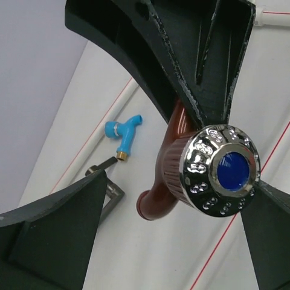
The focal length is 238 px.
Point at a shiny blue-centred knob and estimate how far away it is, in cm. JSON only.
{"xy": [222, 170], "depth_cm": 9.3}
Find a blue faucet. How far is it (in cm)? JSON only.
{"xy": [123, 133], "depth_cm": 52.5}
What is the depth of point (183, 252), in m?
0.38
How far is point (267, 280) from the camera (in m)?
0.10
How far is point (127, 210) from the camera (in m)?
0.46
